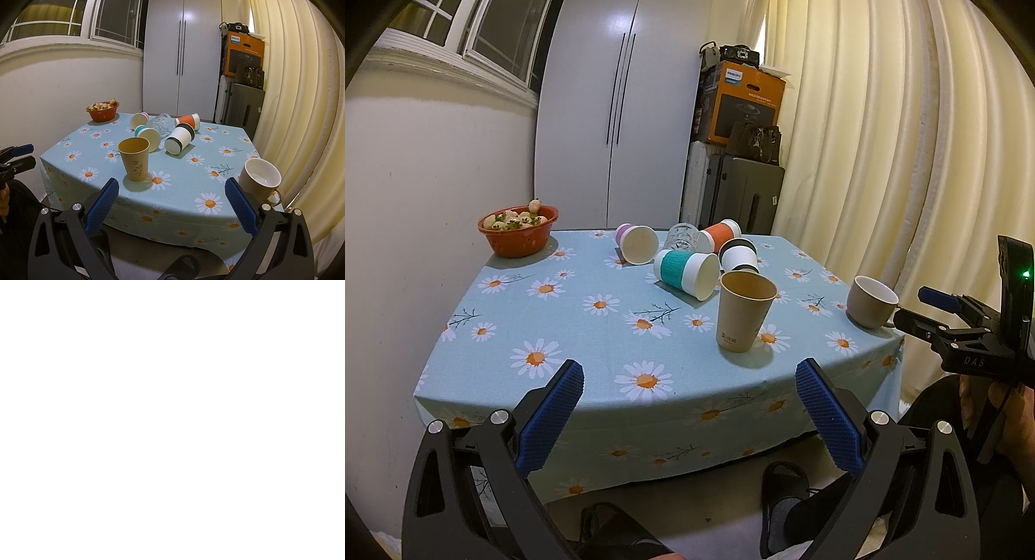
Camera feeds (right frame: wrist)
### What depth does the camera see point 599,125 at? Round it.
1.36 m

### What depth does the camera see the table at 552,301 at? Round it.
0.36 m

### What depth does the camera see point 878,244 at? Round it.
0.85 m

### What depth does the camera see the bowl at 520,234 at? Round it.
0.42 m

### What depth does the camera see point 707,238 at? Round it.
0.55 m

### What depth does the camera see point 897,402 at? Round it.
0.38 m

